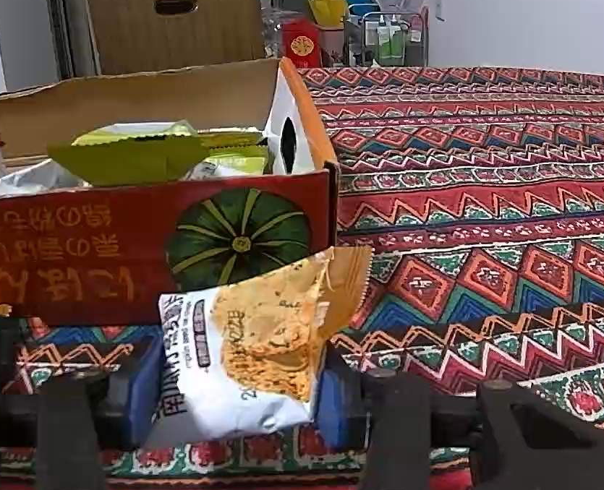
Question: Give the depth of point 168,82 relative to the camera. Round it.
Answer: Around 39 centimeters.

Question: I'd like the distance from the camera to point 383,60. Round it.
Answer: It's about 187 centimeters away.

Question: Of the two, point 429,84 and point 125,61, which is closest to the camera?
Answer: The nearer one is point 429,84.

